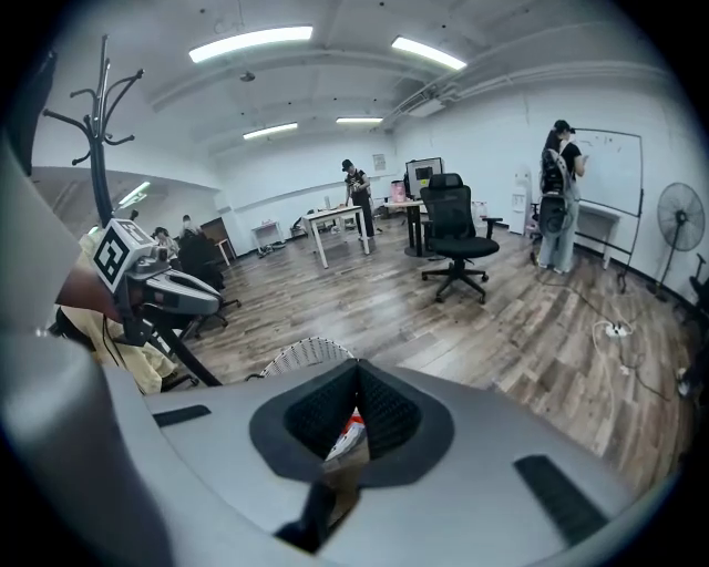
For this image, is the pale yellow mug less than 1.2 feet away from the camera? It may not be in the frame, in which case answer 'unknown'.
unknown

Need depth of the surface at [392, 166] from the camera. No need to be exact. Reply in plain English.
17 feet from the camera.

Locate the basket with one point. It may not be in the frame, in which case answer 'unknown'.
[301, 358]

